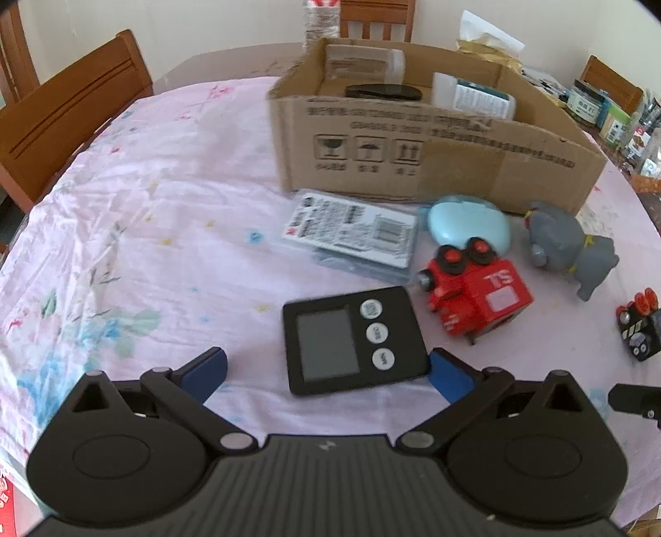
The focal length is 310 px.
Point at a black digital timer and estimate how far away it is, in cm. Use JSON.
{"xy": [353, 338], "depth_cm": 14.8}
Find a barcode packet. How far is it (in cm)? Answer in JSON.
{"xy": [351, 234], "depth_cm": 18.3}
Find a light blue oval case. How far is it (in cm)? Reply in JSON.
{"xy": [468, 225], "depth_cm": 17.4}
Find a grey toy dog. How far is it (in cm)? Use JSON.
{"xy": [570, 248], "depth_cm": 14.8}
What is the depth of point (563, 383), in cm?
7.2
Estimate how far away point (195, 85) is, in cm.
36.1
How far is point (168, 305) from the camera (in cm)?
16.5
